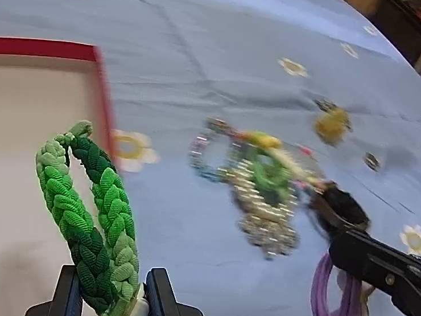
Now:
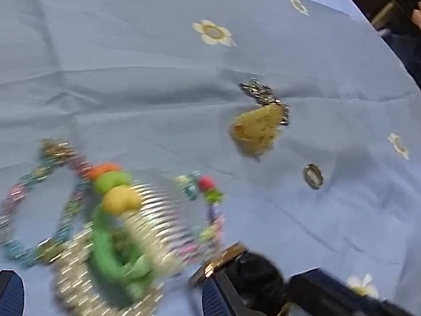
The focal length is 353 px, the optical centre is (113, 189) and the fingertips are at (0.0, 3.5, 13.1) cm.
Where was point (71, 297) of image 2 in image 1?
[245, 196]
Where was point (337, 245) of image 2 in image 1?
[394, 205]
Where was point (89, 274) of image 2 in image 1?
[252, 186]
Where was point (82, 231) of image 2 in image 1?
[244, 163]
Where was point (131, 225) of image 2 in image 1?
[275, 156]
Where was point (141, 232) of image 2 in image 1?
[282, 162]
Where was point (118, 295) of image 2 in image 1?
[272, 198]
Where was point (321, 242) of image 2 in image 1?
[383, 201]
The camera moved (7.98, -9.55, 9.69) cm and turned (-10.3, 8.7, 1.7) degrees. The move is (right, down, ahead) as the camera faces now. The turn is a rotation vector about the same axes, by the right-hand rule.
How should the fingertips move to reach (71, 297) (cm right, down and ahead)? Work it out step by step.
In image 1: (245, 196)
Lens distortion: small
Corrected for the turn = (245, 196) rotated by (10.3, -8.7, -1.7) degrees = (187, 130)
Parallax in y = 130 − 297 = -167 px
Pixels from centre = 130 − 189 = -59 px
Depth = (focal length × move down − pixels from centre × move ahead) / parallax = (353 × (-9.55) − (-59) × 9.69) / (-167) = (-3371.15 − (-571.71)) / (-167) = -2799.44 / (-167) = 16.8 cm
Right of the camera ≈ -2.1 cm
Down from the camera ≈ 5.3 cm
Offset = (right, down, depth) − fingertips = (-2.1, 5.3, 16.8) − (0.0, 3.5, 13.1) = (-2.1, 1.8, 3.7) cm
Is that point where the fingertips would close? no
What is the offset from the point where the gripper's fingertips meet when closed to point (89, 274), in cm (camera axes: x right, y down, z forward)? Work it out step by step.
In image 1: (252, 186)
Lens distortion: small
Corrected for the turn = (252, 186) rotated by (10.3, -8.7, -1.7) degrees = (194, 120)
Parallax in y = 120 − 274 = -154 px
Pixels from centre = 120 − 189 = -69 px
Depth = (focal length × move down − pixels from centre × move ahead) / parallax = (353 × (-9.55) − (-69) × 9.69) / (-154) = (-3371.15 − (-668.61)) / (-154) = -2702.54 / (-154) = 17.5 cm
Right of the camera = (x − centre x) × depth / focal length = (89 − 113) × 17.5 / 353 = -1.2 cm
Down from the camera = (y − centre y) × depth / focal length = (274 − 189) × 17.5 / 353 = 4.2 cm
Offset = (right, down, depth) − fingertips = (-1.2, 4.2, 17.5) − (0.0, 3.5, 13.1) = (-1.2, 0.7, 4.4) cm
Is that point where the fingertips would close? no
